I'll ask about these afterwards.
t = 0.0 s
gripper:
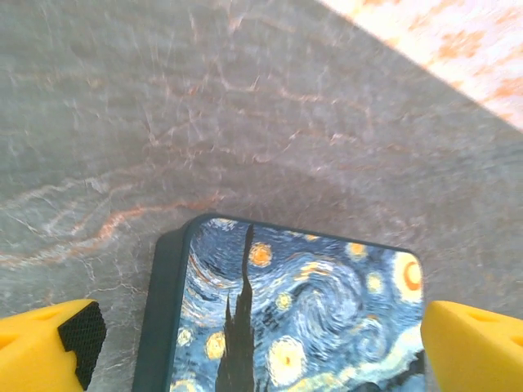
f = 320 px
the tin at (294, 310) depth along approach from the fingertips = 6 cm.
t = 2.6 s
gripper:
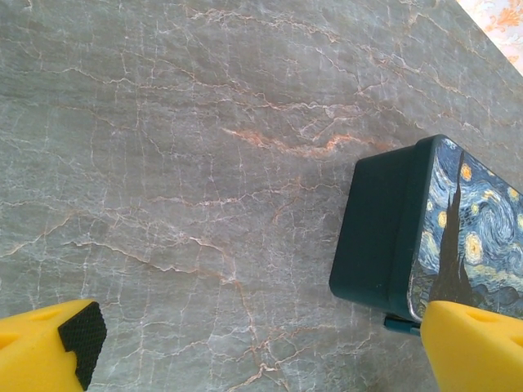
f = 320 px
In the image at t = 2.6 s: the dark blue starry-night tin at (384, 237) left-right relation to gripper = Right.
